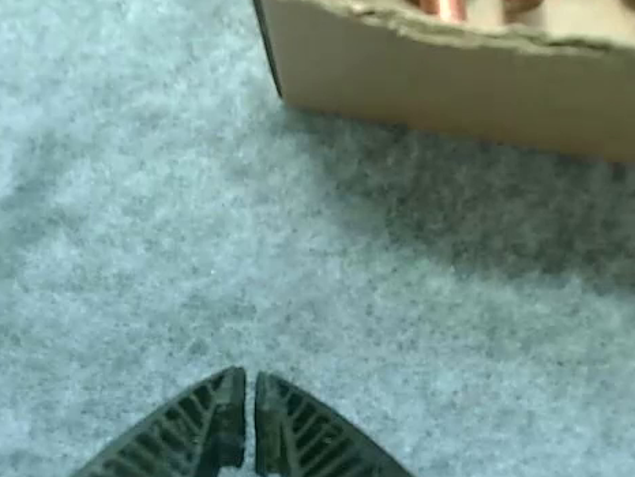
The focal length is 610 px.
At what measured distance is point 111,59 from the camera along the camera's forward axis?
154 mm

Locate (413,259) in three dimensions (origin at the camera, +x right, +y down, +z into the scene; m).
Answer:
(0.022, 0.005, 0.142)

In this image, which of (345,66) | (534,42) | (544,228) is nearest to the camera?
(534,42)

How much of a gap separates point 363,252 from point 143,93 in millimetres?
67

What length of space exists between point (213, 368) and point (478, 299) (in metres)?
0.06

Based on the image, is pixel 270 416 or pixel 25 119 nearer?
pixel 270 416

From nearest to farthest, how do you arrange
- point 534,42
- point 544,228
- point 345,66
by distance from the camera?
point 534,42 → point 345,66 → point 544,228

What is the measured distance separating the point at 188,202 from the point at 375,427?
6.8 centimetres

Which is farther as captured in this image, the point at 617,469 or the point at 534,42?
the point at 617,469

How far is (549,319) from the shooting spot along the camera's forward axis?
0.14m

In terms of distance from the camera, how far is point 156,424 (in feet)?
0.35

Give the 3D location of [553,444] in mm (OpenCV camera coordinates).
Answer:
(51, 45, 133)

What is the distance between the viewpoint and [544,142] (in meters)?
0.14

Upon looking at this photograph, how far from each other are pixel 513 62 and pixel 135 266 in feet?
0.30

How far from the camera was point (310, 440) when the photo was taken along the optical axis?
0.348 feet

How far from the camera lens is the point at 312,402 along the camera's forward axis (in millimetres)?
115

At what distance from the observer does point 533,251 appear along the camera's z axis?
0.464ft

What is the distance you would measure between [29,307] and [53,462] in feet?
0.12

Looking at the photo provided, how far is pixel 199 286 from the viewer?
14.2 centimetres

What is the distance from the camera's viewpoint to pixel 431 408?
135 millimetres

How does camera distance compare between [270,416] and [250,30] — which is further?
[250,30]

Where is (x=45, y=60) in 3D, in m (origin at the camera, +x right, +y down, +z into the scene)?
(-0.068, -0.044, 0.154)

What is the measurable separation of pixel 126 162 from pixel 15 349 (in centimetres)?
5.1
